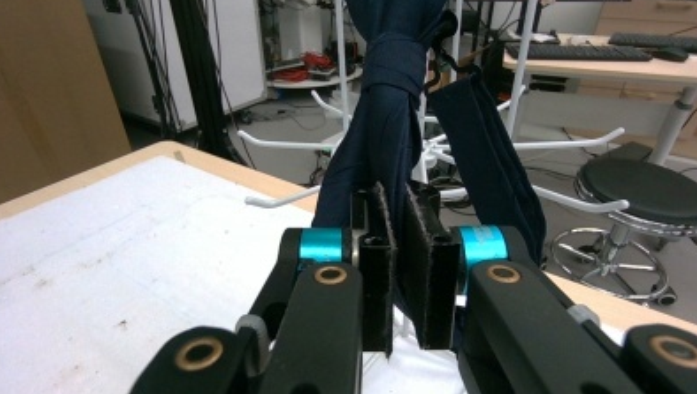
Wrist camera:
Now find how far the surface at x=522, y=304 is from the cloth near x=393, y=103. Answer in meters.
0.061m
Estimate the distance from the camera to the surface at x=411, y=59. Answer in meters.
0.107m
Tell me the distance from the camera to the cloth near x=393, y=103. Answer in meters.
0.103m
